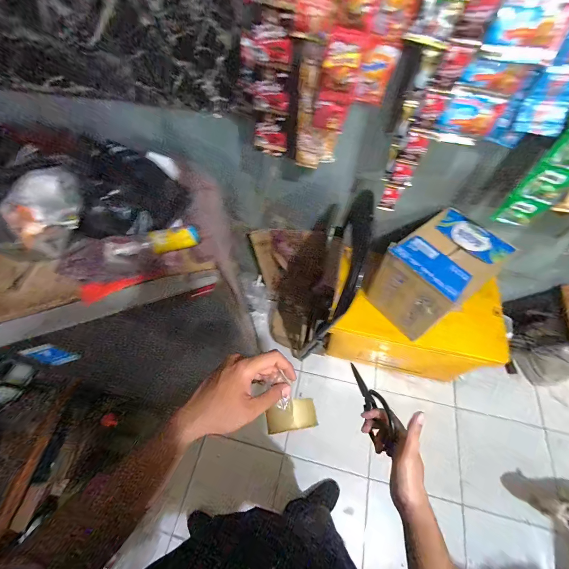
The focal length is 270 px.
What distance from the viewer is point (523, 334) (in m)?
1.38

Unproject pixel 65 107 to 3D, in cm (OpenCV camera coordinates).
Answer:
(-74.1, -59.9, 92.1)

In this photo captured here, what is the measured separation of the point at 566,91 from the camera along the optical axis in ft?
1.80

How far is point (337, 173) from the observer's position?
3.816 ft

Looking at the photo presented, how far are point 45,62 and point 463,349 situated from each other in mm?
2022

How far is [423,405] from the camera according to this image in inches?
54.64

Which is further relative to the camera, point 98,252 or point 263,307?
point 263,307

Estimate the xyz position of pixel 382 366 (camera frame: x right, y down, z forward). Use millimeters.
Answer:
(533, 447, 1479)

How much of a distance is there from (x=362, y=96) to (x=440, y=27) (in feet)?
0.60

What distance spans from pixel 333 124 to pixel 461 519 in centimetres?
164.8

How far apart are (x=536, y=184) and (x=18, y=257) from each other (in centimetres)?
129.0

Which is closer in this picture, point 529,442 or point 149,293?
point 149,293

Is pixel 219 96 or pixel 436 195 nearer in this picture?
pixel 219 96

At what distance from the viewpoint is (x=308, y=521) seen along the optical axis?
608 mm

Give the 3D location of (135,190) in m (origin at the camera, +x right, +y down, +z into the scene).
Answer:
(-0.348, -0.219, 0.639)

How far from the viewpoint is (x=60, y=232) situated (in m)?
0.57

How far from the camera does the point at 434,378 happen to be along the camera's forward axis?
1.37 metres

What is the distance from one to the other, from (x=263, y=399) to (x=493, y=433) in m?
1.51

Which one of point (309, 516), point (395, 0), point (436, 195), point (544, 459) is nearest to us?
point (395, 0)

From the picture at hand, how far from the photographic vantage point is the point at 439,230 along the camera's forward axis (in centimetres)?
94.8

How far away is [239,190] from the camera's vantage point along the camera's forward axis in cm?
127.4

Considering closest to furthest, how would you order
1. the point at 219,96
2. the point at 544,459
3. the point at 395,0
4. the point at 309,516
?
the point at 395,0
the point at 309,516
the point at 219,96
the point at 544,459

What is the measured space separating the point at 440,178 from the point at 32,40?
1447 mm
